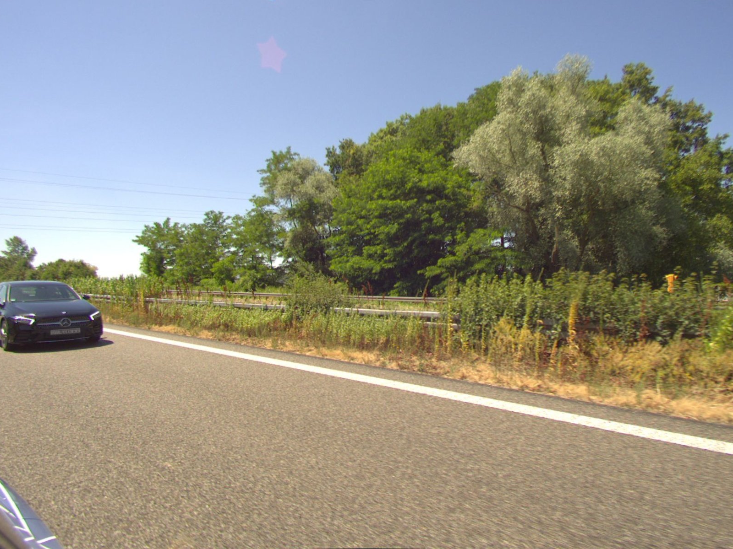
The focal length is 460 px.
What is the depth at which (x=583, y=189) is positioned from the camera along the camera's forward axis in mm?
29015

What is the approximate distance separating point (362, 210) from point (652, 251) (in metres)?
24.1

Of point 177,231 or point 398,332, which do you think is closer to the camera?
point 398,332

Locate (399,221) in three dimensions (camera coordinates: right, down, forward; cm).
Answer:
(262, -408, 3636)

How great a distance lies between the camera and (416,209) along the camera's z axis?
36807 mm

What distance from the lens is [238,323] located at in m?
12.0

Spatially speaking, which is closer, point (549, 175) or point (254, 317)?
point (254, 317)

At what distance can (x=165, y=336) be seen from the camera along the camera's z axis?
11.6m

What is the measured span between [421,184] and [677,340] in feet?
105

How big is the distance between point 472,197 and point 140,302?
25947 millimetres

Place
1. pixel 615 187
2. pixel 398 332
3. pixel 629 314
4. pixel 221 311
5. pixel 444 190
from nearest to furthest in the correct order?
pixel 629 314 < pixel 398 332 < pixel 221 311 < pixel 615 187 < pixel 444 190

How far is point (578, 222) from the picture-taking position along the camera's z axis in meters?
32.0

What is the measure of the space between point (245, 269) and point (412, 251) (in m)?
24.4

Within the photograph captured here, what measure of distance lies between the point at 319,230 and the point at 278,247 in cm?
508

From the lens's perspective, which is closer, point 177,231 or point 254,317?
point 254,317

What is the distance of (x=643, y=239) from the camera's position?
2830 cm

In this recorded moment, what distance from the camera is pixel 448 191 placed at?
3573 cm

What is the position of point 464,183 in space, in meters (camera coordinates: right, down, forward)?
(7.92, -7.16, 36.99)

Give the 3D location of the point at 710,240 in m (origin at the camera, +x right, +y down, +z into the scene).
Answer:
(24.69, -2.34, 32.59)

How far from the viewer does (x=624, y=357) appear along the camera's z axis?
6.38 metres

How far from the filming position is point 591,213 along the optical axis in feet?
101

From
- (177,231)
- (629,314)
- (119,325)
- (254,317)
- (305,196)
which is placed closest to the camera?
(629,314)

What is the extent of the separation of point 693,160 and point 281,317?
44742 mm
